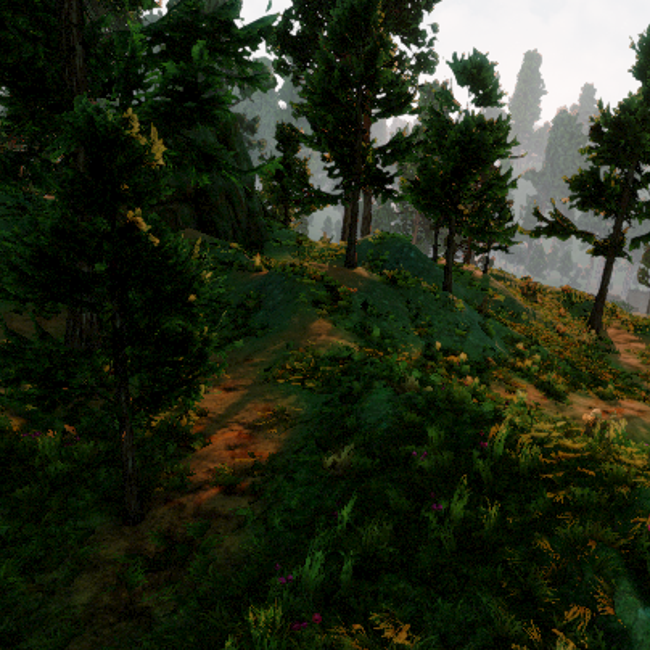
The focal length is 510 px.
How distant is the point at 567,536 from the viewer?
388 cm

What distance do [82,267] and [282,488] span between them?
5922 mm

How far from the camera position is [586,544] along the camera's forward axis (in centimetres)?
375

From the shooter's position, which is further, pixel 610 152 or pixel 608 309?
pixel 608 309

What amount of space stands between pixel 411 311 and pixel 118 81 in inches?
310

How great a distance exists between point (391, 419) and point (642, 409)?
843 centimetres

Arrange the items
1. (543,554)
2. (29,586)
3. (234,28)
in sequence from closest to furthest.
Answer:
(543,554) → (29,586) → (234,28)

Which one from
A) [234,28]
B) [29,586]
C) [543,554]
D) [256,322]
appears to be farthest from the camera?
[256,322]

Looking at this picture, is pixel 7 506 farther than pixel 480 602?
Yes

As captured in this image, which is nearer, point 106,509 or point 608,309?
point 106,509

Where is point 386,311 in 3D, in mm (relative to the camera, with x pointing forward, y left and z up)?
(11816, -1521, 320)

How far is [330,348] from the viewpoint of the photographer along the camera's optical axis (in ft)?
30.5

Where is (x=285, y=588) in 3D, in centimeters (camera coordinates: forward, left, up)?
(372, 24, -184)

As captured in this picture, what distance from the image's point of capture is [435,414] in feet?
19.1

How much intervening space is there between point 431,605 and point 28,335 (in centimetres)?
934

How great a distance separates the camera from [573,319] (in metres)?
20.7

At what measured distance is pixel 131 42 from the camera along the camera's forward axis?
6228 mm

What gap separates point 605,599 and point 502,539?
84cm

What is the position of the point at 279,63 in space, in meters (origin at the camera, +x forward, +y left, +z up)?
(31.30, 2.48, 15.71)

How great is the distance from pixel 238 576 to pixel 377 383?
3376mm

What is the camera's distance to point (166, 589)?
418 cm

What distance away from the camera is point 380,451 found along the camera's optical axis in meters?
5.46

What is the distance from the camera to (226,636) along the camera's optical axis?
3.37 metres
